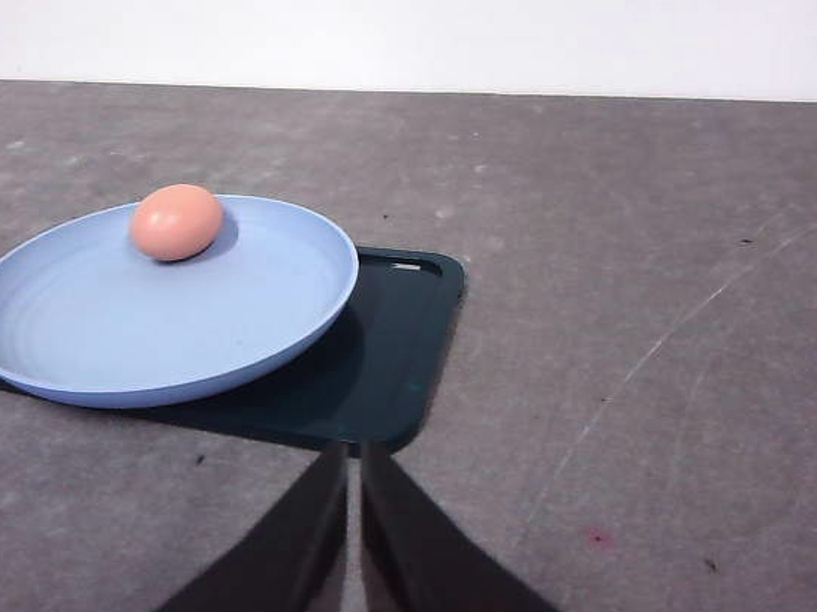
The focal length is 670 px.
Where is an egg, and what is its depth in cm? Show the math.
Pixel: (178, 223)
Edge pixels: (129, 222), (223, 222)
Size in the image = 223 - 129 = 94 px
Actual size ~ 5.4 cm
Depth = focal length * actual size / size in the image = 670 * 5.4 / 94 = 38.5 cm
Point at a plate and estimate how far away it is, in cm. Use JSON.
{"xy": [99, 331], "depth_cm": 35.2}
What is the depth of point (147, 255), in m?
0.398
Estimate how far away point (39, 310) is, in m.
0.364
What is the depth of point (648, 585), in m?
0.229
